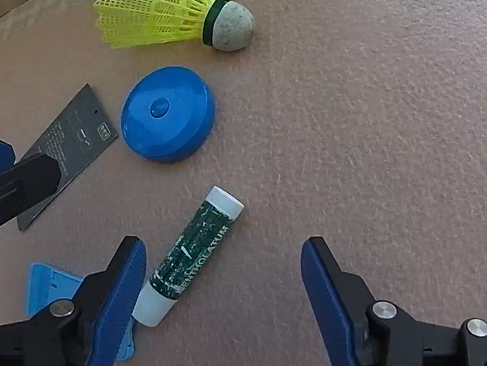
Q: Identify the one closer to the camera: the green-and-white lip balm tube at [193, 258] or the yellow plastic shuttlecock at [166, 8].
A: the green-and-white lip balm tube
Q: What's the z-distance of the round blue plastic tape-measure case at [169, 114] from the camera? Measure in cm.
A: 16.3 centimeters
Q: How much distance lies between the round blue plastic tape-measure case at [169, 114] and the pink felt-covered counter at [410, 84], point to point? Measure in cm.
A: 11.8 centimeters
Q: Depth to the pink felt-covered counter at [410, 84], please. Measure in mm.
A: 136 millimeters
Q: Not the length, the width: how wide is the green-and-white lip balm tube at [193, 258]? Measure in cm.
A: 1.6 centimeters
